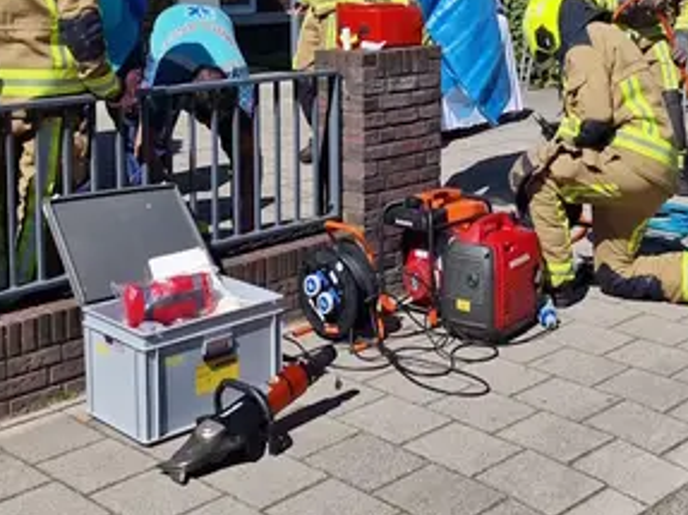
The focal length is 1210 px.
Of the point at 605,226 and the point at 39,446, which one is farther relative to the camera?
the point at 605,226

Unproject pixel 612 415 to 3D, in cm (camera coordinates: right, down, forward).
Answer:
(100, 58, 460)

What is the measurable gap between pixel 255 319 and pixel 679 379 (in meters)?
1.79

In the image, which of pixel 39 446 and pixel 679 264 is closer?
pixel 39 446

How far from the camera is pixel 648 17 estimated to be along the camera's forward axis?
306 inches

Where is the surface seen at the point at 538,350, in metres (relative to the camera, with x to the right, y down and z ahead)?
(0.84, 0.40, 5.29)

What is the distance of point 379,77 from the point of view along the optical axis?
5570 mm

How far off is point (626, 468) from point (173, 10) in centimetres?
366

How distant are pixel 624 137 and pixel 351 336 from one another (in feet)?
5.05

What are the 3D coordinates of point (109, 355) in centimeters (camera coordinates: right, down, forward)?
(-82, 34, 429)

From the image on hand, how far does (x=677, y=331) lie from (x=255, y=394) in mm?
2284

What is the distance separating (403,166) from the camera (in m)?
5.82

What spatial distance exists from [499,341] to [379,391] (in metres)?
0.77

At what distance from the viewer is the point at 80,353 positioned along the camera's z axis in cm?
467

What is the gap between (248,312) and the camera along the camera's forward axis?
4369 mm

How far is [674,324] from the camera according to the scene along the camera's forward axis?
5.62 metres

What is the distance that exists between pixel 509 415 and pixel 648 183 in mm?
1516

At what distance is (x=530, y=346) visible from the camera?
5347 millimetres

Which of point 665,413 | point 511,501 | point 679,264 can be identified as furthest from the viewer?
point 679,264

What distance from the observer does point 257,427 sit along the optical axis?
4124 mm

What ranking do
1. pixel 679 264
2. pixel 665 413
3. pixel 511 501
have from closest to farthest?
pixel 511 501
pixel 665 413
pixel 679 264

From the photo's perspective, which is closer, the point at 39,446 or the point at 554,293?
the point at 39,446

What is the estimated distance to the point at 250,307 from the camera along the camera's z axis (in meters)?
4.37
